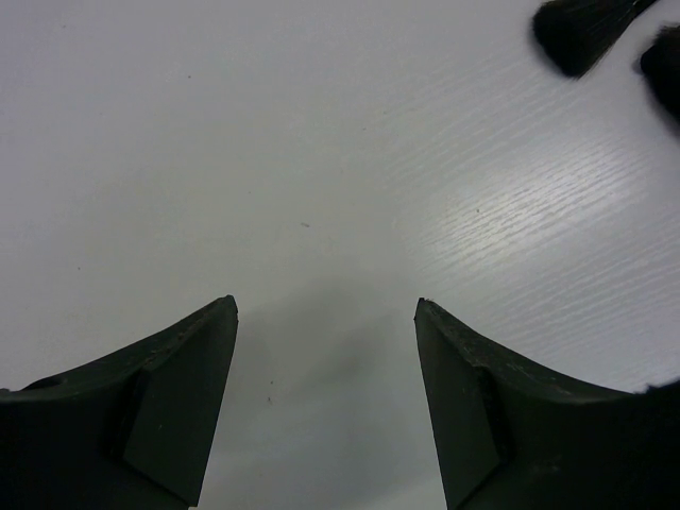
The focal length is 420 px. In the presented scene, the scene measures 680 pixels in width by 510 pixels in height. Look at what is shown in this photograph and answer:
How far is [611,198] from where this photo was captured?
0.198 meters

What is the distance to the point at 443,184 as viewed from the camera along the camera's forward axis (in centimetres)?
21.0

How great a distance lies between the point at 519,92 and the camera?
0.679 feet

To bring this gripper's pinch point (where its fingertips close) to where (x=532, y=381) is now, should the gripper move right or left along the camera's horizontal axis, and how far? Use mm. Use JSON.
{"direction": "right", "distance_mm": 41}

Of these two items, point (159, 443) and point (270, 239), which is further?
point (270, 239)

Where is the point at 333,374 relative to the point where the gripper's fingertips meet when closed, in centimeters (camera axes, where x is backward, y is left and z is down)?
(-6.2, -0.1, 4.2)

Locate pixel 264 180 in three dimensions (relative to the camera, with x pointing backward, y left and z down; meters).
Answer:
(-0.223, 0.043, -0.040)

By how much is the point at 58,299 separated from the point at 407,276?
0.650 ft

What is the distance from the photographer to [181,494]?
0.331 ft

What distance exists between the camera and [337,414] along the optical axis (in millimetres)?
210

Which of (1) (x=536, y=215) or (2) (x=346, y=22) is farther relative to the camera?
(2) (x=346, y=22)

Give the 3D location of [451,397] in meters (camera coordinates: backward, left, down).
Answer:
(-0.104, -0.027, 0.036)

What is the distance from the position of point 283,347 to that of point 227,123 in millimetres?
125

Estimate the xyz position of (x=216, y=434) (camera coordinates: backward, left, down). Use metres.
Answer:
(-0.219, 0.068, 0.094)

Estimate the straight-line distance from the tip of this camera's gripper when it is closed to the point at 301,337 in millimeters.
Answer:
72

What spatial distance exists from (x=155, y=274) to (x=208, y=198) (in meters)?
0.052

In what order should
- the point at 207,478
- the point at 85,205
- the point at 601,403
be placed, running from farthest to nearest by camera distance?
the point at 85,205 → the point at 207,478 → the point at 601,403

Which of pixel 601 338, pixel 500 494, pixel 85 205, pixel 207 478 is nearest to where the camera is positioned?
pixel 500 494

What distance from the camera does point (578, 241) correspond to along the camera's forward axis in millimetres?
199

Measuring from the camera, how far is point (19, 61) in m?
0.251

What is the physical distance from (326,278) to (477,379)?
0.137 meters

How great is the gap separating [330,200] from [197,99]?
0.318 feet

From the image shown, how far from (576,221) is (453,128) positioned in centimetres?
7.5

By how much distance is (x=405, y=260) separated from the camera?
0.210 m

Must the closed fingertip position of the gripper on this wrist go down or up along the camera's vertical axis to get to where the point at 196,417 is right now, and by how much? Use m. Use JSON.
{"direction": "down", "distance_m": 0.025}

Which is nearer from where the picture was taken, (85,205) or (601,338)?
(601,338)

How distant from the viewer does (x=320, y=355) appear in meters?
0.213
